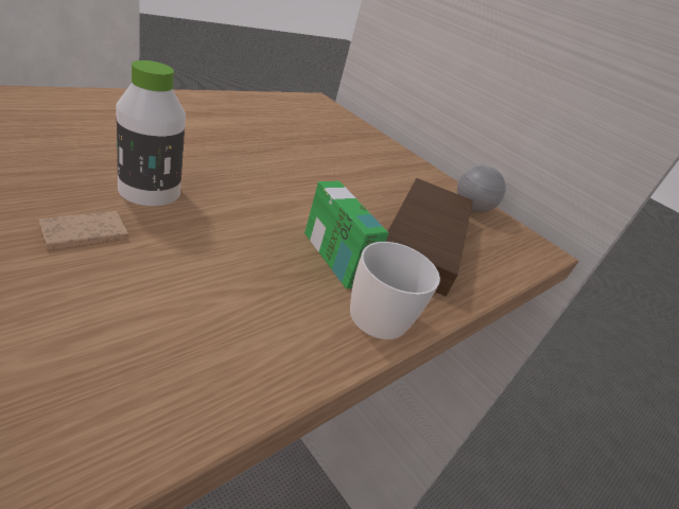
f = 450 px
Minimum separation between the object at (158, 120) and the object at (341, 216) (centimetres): 11.8 centimetres
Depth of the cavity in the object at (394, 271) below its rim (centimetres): 4.9 centimetres
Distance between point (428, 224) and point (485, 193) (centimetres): 12.1 centimetres
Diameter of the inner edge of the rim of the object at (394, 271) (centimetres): 5.6 centimetres
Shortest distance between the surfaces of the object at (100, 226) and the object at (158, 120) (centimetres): 2.5 centimetres
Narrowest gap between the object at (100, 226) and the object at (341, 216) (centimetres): 14.7 centimetres
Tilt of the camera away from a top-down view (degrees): 56 degrees
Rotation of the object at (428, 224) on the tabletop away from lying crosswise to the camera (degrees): 71 degrees
